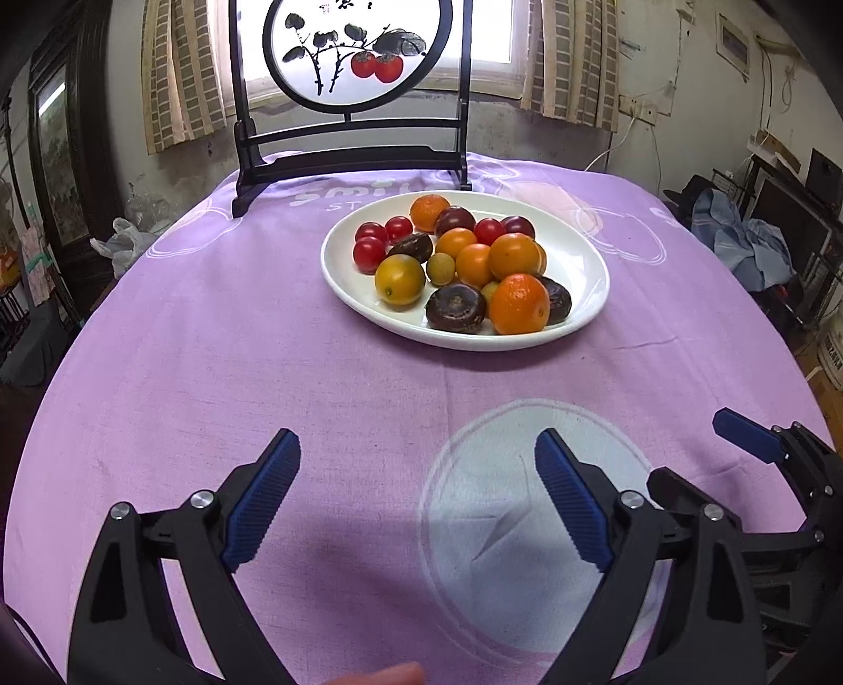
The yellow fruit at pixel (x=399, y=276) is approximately 0.037 m in width.
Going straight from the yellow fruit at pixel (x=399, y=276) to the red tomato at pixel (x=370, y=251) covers 0.058 m.
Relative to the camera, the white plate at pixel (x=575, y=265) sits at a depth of 0.284 m.
